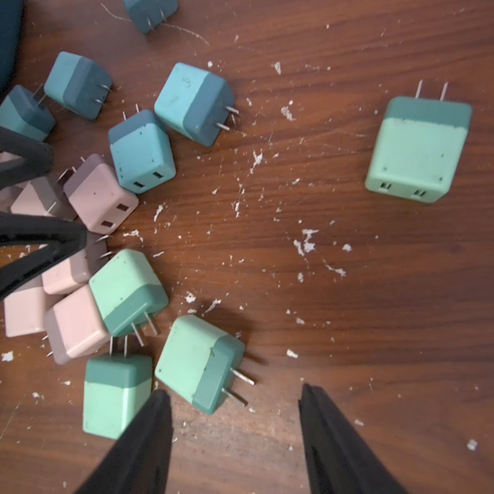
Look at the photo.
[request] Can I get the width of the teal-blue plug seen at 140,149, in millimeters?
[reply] 48 mm
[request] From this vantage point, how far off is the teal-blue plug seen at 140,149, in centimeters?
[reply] 22.2 cm
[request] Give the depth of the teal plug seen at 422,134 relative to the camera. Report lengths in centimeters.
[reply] 16.0 cm
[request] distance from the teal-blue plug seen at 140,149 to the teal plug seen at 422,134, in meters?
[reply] 0.192 m
